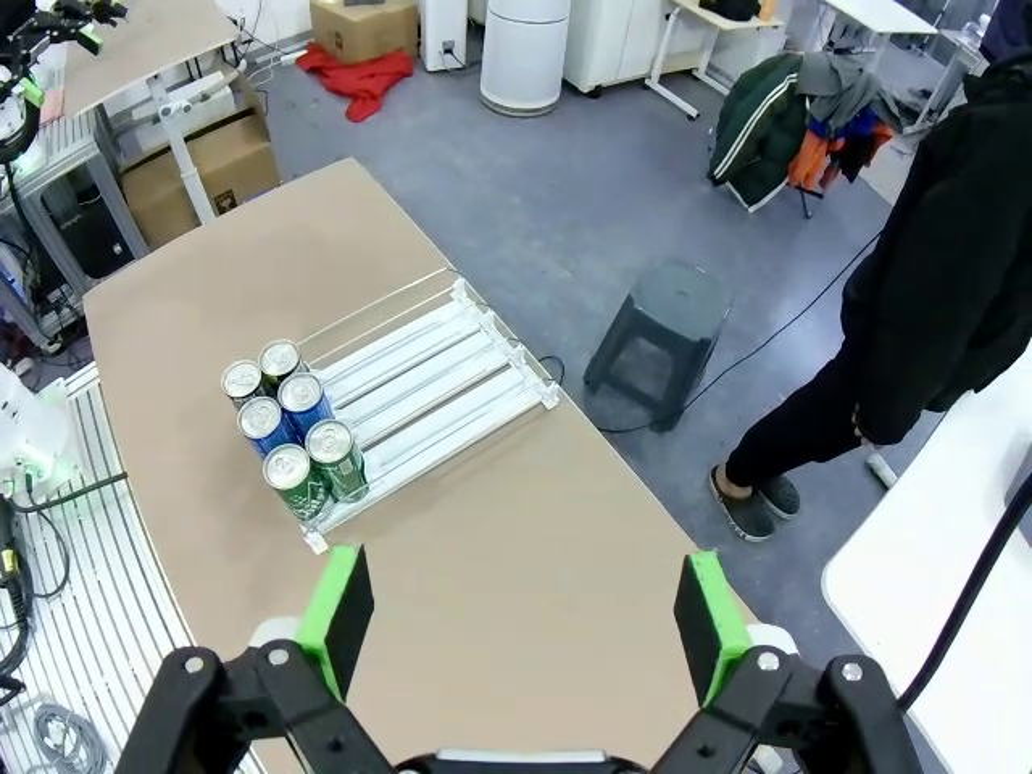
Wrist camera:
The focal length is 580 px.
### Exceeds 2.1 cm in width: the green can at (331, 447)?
yes

